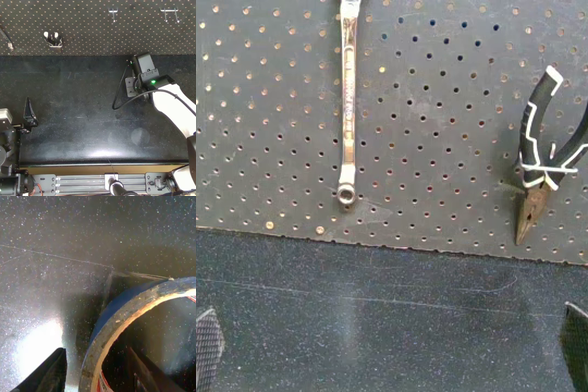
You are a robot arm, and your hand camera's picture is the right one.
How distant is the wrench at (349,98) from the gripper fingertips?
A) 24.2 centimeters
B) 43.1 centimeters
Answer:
A)
